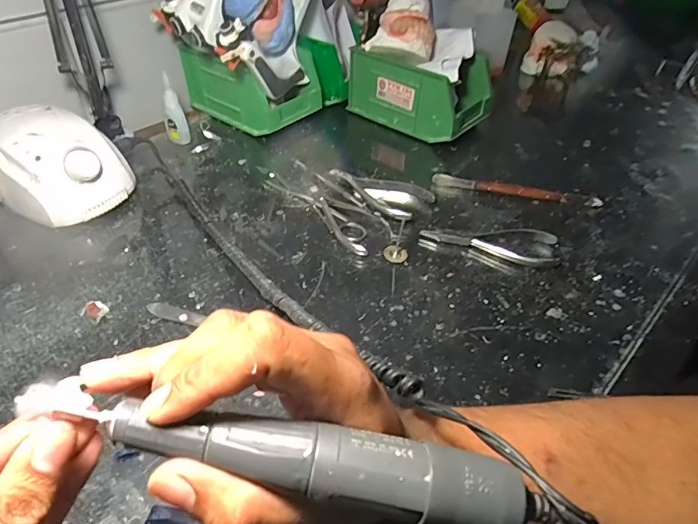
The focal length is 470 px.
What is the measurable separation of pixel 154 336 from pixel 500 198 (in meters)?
0.370

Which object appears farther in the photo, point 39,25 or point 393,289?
point 39,25

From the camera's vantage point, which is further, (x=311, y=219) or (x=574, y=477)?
(x=311, y=219)

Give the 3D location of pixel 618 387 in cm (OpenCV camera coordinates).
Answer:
(19.4, 9.0, 35.0)

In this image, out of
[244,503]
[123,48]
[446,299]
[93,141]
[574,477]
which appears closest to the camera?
[244,503]

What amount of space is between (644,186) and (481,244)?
242mm

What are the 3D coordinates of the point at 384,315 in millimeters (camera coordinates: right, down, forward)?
(29, 45, 390)

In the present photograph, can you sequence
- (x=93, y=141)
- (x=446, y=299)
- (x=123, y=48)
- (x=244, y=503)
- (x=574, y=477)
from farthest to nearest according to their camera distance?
(x=123, y=48) > (x=93, y=141) > (x=446, y=299) > (x=574, y=477) > (x=244, y=503)

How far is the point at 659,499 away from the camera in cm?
23.7

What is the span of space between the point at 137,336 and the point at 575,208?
0.446 meters

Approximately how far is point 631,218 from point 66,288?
1.805 feet

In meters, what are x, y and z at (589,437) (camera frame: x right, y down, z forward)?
(0.123, 0.090, 0.247)

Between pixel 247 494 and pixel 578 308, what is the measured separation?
0.338 m

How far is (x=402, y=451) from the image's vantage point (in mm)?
162

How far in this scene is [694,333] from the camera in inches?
15.35

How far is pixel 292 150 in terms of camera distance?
58.4 centimetres

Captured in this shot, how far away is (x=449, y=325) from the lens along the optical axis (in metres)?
0.384

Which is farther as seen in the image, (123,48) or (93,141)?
(123,48)

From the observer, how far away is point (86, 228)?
0.455 meters

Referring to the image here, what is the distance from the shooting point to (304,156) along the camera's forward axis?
57.1cm

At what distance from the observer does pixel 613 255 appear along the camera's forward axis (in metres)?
0.454

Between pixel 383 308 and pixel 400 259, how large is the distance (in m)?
0.063

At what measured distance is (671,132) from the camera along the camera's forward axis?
0.643 metres
